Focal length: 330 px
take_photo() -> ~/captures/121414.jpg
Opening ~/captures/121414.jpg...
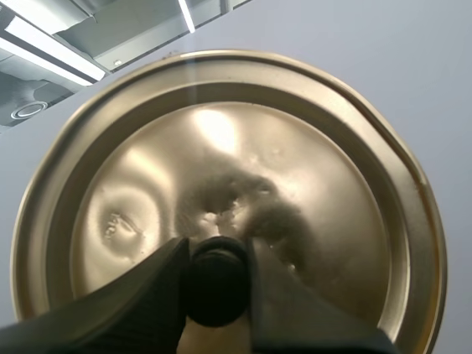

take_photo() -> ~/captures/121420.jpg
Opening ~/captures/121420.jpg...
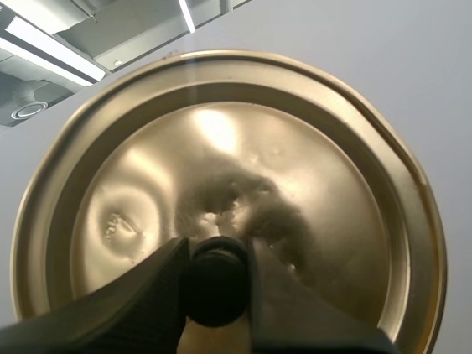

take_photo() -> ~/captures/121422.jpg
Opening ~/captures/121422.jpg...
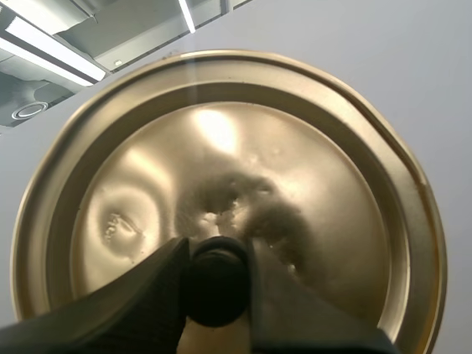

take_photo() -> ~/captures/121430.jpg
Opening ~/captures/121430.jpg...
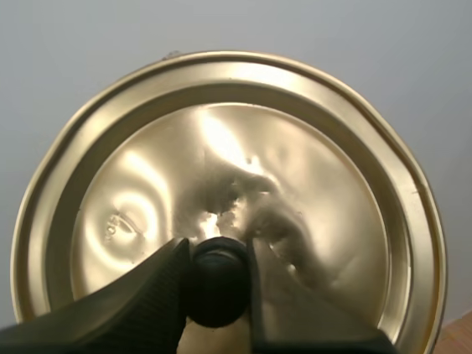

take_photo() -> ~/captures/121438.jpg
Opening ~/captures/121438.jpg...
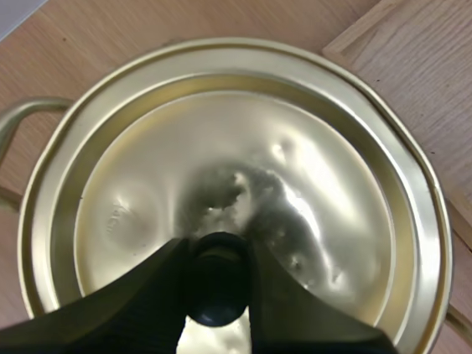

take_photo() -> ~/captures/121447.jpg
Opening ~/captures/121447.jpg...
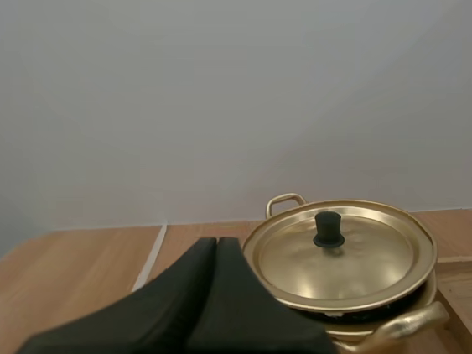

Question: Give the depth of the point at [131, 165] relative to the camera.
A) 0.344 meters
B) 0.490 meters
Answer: B

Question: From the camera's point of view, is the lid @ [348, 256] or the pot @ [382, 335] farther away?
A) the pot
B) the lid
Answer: B

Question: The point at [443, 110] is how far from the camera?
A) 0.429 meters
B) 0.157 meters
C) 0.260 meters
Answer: A

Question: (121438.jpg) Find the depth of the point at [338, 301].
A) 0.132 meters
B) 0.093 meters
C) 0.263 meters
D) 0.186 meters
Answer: A

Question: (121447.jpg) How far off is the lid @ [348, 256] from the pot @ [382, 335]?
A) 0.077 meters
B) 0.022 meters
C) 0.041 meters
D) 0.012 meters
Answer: A

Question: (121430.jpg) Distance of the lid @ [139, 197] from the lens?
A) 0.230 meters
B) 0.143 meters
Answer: B

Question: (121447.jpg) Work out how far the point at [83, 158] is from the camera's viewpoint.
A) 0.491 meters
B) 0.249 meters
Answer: A

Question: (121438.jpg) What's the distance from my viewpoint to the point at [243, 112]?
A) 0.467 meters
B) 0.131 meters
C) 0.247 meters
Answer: B

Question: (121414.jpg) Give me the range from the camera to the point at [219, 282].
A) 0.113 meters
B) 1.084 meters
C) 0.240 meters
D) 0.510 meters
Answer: A

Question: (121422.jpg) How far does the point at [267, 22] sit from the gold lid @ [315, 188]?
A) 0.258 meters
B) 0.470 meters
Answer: A

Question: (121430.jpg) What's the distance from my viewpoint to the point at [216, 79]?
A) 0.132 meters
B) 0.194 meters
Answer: A

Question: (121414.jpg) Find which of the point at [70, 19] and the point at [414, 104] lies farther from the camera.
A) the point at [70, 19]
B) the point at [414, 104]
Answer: A

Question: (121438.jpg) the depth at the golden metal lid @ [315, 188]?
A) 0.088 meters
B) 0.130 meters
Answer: B

